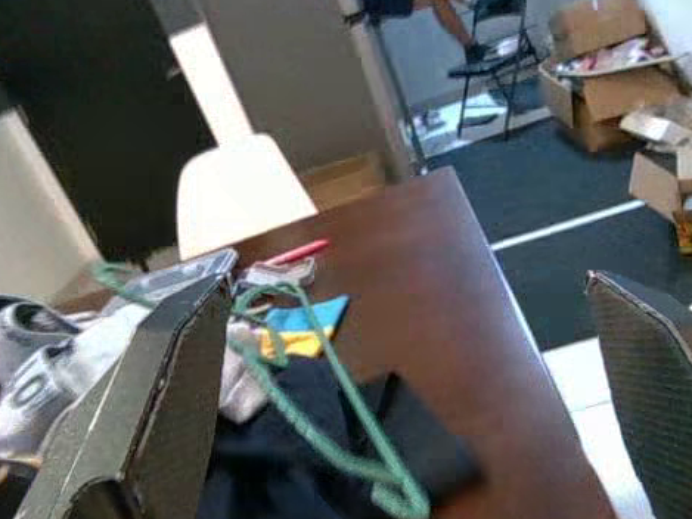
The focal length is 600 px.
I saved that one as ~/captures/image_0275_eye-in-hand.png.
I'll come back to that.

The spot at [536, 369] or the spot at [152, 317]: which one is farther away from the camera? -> spot at [536, 369]
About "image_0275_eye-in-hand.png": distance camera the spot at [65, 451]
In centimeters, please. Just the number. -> 7.2
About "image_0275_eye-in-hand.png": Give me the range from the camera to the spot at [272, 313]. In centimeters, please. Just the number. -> 54.2
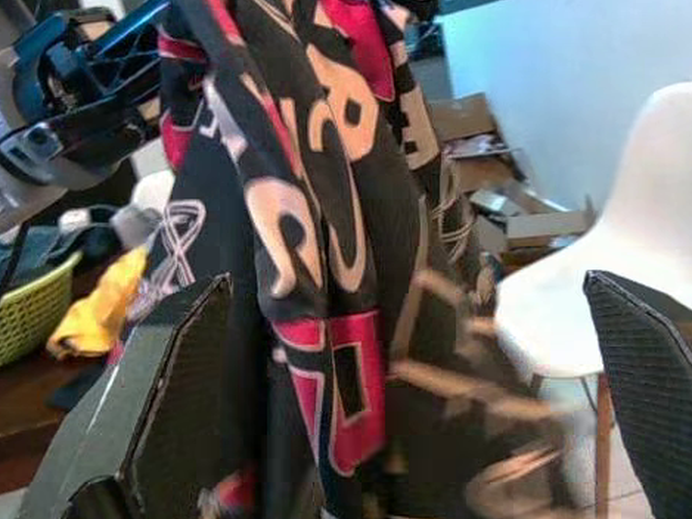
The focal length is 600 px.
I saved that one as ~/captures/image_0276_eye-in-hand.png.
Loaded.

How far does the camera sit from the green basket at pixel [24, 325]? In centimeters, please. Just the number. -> 64.8
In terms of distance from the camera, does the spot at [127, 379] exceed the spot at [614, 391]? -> No
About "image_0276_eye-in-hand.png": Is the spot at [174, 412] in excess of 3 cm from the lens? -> Yes
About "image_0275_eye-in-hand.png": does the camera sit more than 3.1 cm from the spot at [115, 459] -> Yes
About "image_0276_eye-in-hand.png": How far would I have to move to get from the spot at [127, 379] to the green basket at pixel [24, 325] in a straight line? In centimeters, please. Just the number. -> 64.8
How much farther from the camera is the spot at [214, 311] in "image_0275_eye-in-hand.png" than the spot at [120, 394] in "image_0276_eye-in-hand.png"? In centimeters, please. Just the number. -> 2.2
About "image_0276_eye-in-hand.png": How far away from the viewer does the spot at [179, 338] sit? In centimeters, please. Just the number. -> 8.4
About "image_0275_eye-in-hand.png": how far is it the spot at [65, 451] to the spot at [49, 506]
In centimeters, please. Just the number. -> 0.6
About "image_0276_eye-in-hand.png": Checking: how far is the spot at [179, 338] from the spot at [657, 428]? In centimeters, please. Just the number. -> 6.9
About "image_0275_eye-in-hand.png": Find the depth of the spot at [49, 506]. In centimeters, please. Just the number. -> 6.7
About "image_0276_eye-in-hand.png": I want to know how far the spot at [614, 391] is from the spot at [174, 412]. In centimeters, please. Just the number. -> 7.1
